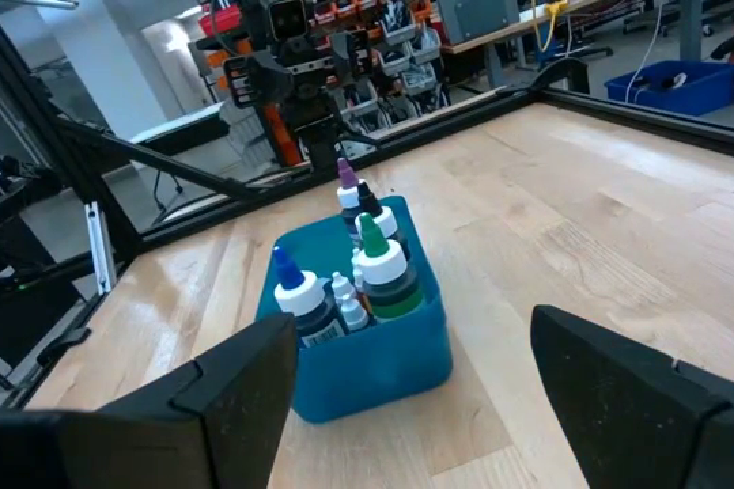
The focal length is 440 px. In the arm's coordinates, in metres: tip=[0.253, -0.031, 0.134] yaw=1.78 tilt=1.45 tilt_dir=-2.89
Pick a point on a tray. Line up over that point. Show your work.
Tray: pixel (386, 360)
Spot straight below the gripper: below the image
Offset right in the image ≈ -0.044 m
Offset up in the image ≈ 0.120 m
Image right, in the arm's axes = (cos(yaw), sin(yaw)) = (cos(1.78), sin(1.78)) = (-0.208, 0.978)
Image up, in the arm's axes = (-sin(yaw), cos(yaw)) = (-0.978, -0.208)
Move = offset right × image right + offset up × image up = -0.044 × (-0.208, 0.978) + 0.120 × (-0.978, -0.208) = (-0.108, -0.068) m
Goal = tip + move = (0.253, -0.031) + (-0.108, -0.068) = (0.145, -0.099) m
Distance to move = √((-0.108)² + (-0.068)²) = 0.128 m
Lined up before moving (within 0.02 m)? 0.128 ≥ 0.02, so no
